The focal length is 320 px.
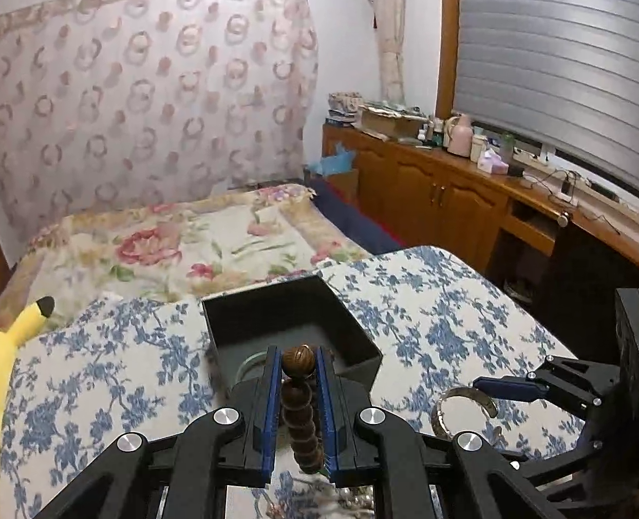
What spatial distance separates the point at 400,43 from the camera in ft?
5.983

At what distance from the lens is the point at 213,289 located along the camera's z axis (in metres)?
0.833

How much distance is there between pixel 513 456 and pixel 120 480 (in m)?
0.206

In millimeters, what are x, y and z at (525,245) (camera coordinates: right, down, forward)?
(1104, -87, 1436)

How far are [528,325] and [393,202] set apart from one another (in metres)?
1.526

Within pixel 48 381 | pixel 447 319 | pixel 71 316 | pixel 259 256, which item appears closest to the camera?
pixel 48 381

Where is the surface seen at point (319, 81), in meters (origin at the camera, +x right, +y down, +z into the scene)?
(0.020, -1.322, 2.084)

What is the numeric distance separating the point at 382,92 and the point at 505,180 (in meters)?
1.214

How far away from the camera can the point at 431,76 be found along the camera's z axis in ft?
5.844

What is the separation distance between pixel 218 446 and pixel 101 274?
1037 millimetres

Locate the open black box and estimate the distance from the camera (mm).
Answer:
(248,308), 318 mm

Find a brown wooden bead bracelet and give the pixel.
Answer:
(298, 410)

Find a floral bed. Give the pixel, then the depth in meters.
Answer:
(176,246), 1.037 meters

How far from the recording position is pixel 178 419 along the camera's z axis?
236 millimetres

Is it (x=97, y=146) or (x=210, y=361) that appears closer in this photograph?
(x=210, y=361)

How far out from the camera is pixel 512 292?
1.430 meters

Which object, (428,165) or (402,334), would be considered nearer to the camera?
(402,334)

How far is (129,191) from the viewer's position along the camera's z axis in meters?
1.767

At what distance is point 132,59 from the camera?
54.42 inches

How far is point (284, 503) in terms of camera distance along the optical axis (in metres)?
0.185
